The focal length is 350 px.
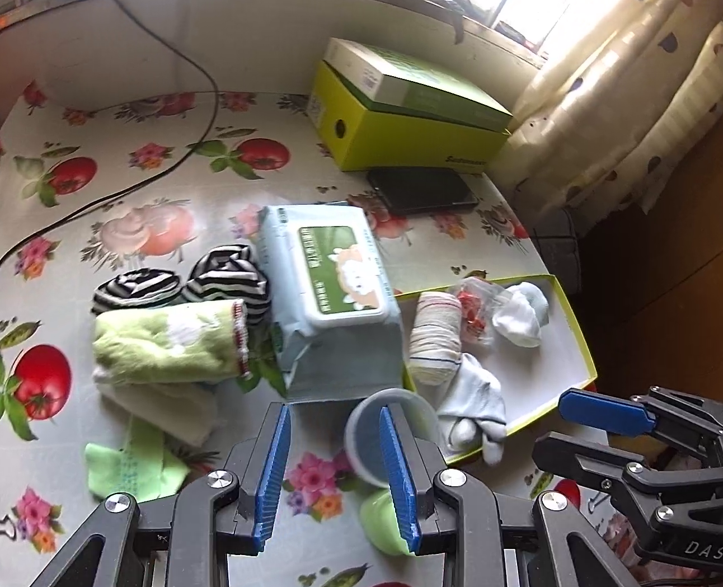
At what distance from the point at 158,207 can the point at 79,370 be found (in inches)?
7.31

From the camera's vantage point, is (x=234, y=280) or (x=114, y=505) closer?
(x=114, y=505)

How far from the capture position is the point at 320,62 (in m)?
0.401

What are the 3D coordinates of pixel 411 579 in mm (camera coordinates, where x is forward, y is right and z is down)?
(217, 50, 241)

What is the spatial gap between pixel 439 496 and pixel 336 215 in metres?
0.254

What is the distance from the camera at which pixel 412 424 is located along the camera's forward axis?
0.761ft

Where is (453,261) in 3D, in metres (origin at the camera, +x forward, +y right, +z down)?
(0.411, 0.113, -0.041)

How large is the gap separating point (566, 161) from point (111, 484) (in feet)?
2.499

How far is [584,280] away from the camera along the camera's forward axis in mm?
937

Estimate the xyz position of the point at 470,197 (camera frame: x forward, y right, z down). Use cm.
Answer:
(48.1, 16.2, -14.4)

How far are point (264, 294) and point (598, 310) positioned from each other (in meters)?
1.066

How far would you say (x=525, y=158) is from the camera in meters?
0.516

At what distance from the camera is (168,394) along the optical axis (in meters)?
0.211

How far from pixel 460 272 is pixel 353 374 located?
213 mm

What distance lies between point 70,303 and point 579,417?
1.313ft

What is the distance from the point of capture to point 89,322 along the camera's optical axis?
0.758 feet

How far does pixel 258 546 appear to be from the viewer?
60mm

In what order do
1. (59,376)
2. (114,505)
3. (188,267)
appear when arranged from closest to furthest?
(114,505) < (59,376) < (188,267)

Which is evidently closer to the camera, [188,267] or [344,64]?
[188,267]

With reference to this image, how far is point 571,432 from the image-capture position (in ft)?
1.157

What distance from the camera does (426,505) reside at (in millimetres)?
71

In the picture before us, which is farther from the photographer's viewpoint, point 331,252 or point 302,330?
point 331,252

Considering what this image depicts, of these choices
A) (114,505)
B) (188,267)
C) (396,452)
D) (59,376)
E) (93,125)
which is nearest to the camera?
(114,505)
